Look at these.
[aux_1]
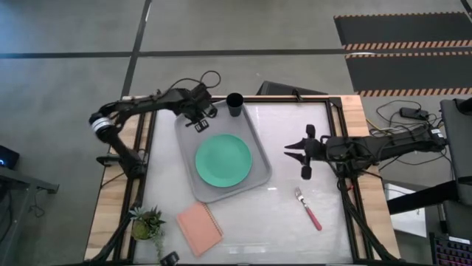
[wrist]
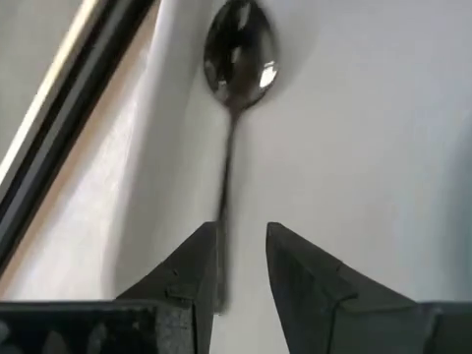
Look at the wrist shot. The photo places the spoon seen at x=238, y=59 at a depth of 18.1cm.
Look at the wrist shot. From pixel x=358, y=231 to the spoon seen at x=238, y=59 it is 11.8cm.
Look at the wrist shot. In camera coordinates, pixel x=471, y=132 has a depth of 17.1cm.
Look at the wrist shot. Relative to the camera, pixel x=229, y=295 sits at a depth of 19.6cm.
